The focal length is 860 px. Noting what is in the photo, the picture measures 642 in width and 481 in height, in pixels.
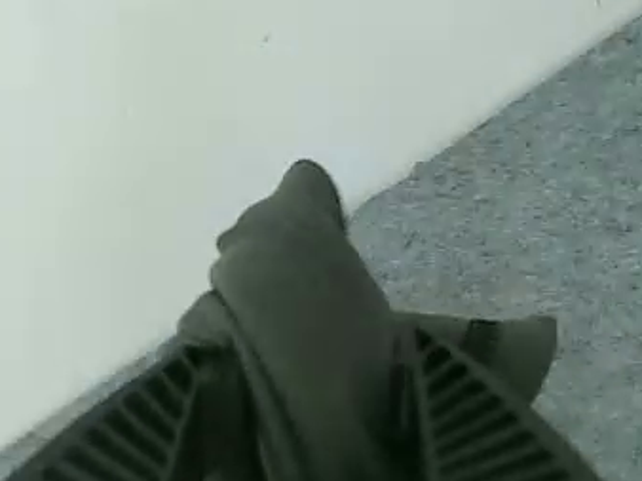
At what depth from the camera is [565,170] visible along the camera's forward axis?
482mm

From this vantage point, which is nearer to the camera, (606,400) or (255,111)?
(606,400)

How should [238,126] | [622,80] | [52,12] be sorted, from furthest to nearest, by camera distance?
[622,80] → [238,126] → [52,12]

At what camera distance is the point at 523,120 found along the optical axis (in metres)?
0.519

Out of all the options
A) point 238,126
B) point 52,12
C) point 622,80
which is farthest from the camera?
point 622,80

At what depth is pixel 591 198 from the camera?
0.463m

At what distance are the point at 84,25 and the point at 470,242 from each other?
0.742 feet

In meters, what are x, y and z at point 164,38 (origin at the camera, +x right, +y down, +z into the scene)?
(-0.072, -0.092, 0.388)

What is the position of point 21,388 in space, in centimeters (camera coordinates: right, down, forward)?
(-15.3, 7.6, 43.9)

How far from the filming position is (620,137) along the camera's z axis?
490mm

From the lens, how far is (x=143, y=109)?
15.76 inches

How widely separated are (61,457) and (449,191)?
40.8 cm

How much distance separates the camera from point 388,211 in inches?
19.31

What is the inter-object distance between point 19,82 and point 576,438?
280mm

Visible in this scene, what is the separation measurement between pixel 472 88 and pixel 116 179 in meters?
0.228

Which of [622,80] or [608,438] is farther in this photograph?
[622,80]

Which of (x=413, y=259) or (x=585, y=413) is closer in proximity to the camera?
(x=585, y=413)

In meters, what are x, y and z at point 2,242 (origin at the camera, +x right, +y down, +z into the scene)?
(-0.147, 0.001, 0.393)

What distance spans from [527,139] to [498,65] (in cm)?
5.2

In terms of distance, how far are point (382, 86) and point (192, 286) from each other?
0.506 ft

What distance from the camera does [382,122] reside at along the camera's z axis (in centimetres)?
49.4

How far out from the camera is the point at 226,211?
0.464 meters

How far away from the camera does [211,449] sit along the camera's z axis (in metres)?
0.123
